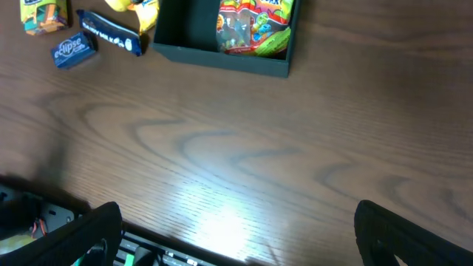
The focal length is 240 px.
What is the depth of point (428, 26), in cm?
35.0
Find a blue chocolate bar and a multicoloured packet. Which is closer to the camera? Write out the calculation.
Blue chocolate bar: pixel (75, 50), depth ~ 43.2 cm
Multicoloured packet: pixel (253, 29), depth ~ 35.8 cm
Depths: 35.8 < 43.2
Answer: multicoloured packet
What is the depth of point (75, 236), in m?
0.069
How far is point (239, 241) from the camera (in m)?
0.388
